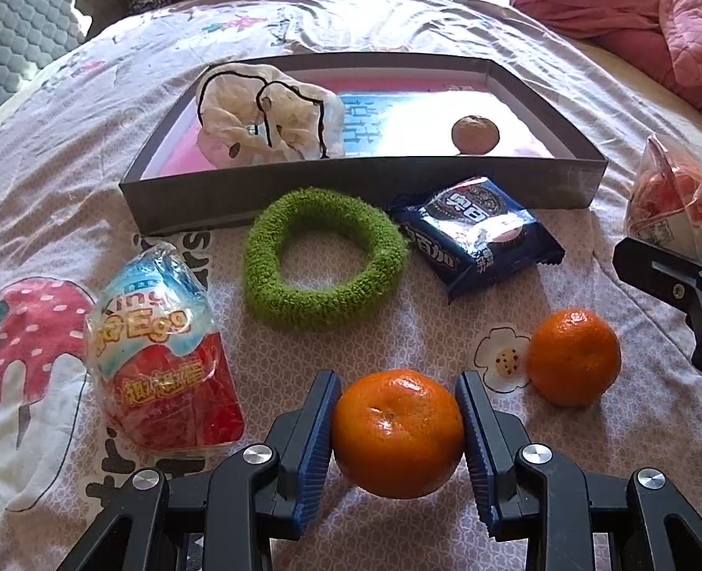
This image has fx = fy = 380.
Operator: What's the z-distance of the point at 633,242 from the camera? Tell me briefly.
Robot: In this image, the depth of the point at 633,242 is roughly 11.8 centimeters.
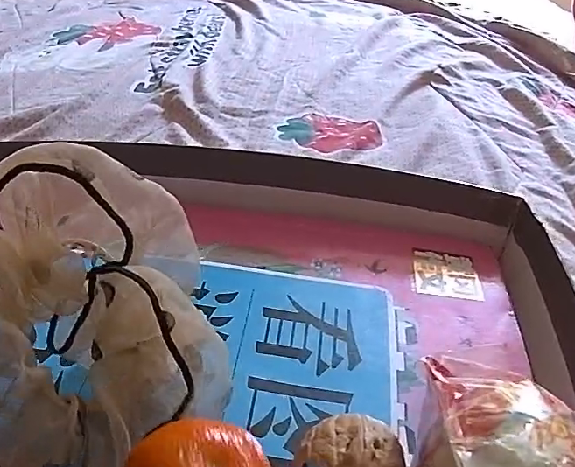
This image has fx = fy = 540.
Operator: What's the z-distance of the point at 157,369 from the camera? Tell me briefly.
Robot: In this image, the depth of the point at 157,369 is roughly 13.7 centimeters.
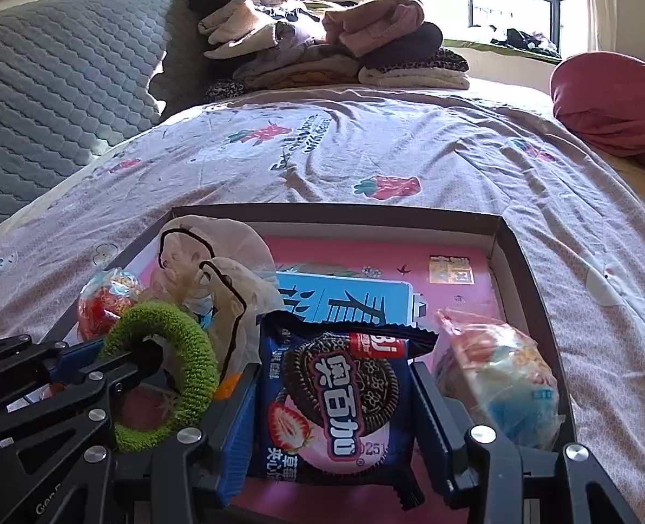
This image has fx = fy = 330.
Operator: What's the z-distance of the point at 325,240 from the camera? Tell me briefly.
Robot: In this image, the depth of the point at 325,240 is roughly 27.3 centimeters.
